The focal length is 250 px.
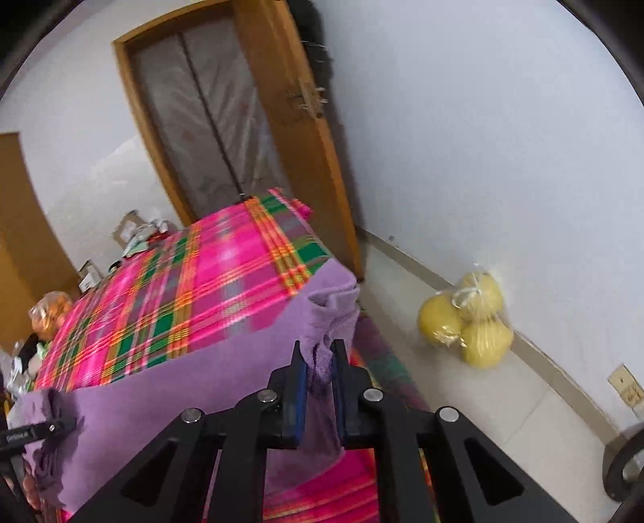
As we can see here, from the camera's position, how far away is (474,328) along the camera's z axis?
2.221 ft

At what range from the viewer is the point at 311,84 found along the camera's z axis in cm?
68.9

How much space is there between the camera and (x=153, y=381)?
0.569 feet

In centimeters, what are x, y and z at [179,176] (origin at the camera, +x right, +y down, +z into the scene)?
(-102.6, -78.3, 147.8)

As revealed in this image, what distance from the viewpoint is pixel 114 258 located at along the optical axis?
1291mm

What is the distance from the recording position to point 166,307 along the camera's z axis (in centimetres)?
29.1

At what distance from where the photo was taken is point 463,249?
2.565 ft

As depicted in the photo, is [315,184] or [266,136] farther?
[266,136]

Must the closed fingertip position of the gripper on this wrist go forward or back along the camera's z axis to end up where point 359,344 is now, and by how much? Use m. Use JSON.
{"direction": "forward", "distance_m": 0.046}

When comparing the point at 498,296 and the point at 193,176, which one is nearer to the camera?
the point at 498,296

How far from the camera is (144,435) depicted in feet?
0.457

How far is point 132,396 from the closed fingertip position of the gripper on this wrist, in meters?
0.191

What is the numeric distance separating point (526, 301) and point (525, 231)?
0.767 feet

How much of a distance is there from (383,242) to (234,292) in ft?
3.874

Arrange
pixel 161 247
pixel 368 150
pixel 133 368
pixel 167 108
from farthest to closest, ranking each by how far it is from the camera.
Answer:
pixel 167 108 → pixel 368 150 → pixel 161 247 → pixel 133 368

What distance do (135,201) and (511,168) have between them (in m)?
1.861

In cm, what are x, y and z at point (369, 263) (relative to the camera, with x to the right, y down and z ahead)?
(27.6, -11.0, 134.5)

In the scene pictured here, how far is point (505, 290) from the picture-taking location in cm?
65.0

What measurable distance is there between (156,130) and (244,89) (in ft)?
2.326

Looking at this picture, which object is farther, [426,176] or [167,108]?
[167,108]

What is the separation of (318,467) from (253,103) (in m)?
2.030

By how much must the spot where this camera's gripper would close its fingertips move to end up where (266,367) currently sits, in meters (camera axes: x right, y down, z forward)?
(-0.037, 0.022, 0.031)

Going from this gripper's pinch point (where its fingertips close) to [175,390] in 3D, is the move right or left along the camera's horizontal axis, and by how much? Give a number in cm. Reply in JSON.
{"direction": "left", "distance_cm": 11.8}

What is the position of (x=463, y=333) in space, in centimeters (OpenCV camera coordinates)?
(48.0, 16.9, 71.7)

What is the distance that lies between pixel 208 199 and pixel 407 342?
65.60 inches

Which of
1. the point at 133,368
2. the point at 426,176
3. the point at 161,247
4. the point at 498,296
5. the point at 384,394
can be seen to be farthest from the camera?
the point at 426,176

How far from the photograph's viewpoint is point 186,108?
4.085 ft
